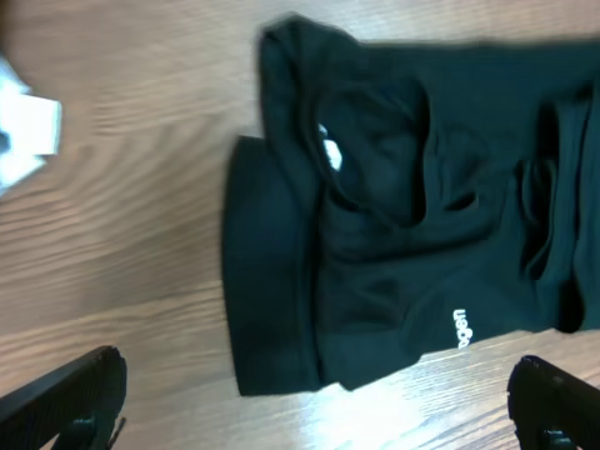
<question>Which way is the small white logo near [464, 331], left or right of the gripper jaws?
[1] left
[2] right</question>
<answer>2</answer>
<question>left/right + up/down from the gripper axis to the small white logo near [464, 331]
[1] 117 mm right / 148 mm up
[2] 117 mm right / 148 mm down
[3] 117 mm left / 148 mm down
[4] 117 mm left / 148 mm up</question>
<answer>2</answer>
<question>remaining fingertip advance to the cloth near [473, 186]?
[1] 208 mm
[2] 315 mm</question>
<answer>1</answer>
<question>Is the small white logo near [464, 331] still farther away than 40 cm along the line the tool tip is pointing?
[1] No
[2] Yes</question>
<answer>1</answer>
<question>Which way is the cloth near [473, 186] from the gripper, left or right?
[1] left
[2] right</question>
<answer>2</answer>
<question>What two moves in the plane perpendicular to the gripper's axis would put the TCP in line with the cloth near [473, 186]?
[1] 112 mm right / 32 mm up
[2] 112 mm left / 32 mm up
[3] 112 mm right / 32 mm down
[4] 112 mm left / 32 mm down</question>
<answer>3</answer>
